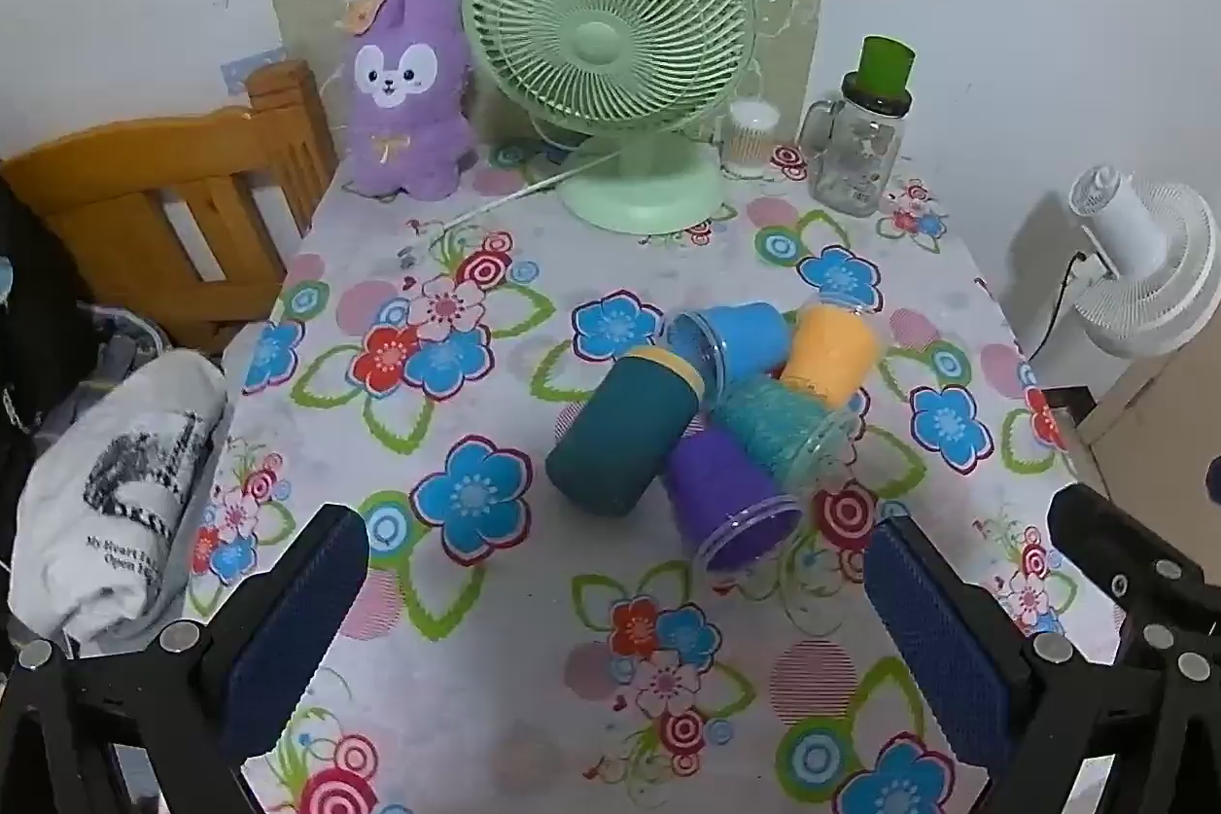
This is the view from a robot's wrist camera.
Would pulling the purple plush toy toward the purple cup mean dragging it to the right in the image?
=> yes
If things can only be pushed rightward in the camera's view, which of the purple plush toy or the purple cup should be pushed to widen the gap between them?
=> the purple cup
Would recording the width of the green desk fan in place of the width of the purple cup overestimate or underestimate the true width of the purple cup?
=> overestimate
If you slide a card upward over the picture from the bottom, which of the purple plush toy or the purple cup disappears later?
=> the purple plush toy
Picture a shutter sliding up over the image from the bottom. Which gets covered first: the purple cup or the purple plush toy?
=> the purple cup
